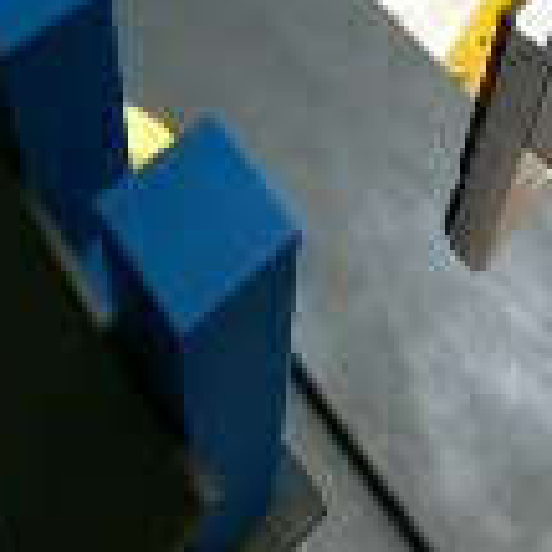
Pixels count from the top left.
(1) How far is point (227, 166) away from point (523, 365) in inches? Digits only.
Solution: 12
(2) As seen in the photo, which lies farther from the camera: point (227, 166) or point (477, 477)?
Solution: point (477, 477)
(3) Would point (431, 370) be more than 30 inches from the camera in this shot? Reply YES or NO.
Solution: NO
(4) Tell me: point (12, 278) or point (396, 79), which is nearer the camera?
Solution: point (12, 278)
(5) what is distance of point (488, 483) to the camera
(in inches) Digits only.
Solution: 16
